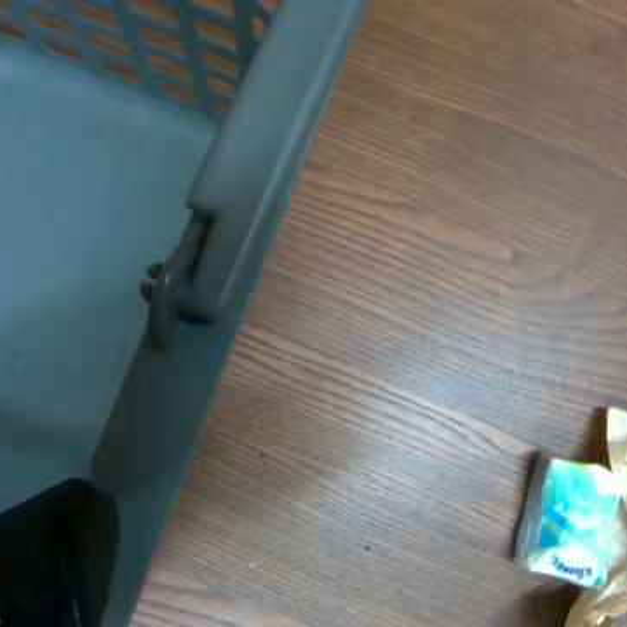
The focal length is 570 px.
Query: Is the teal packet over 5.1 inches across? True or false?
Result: false
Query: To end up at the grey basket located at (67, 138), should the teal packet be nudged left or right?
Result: left
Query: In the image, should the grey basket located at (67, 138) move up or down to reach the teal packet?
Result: down
